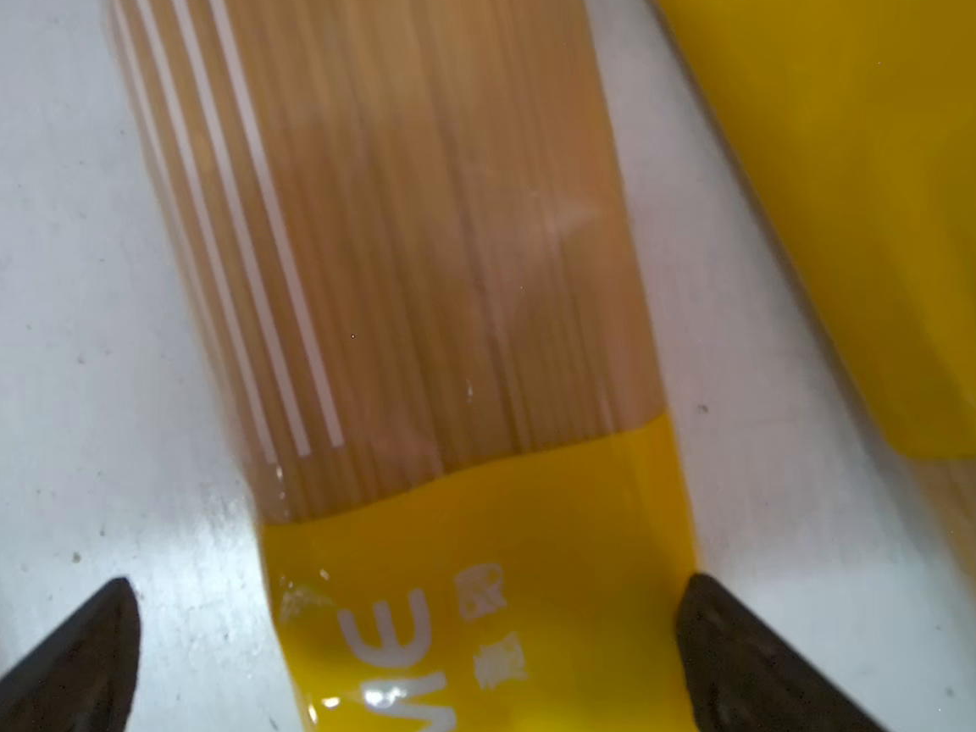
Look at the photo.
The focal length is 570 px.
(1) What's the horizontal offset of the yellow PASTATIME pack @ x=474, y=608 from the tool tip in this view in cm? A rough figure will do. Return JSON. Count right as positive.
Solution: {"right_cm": 1}
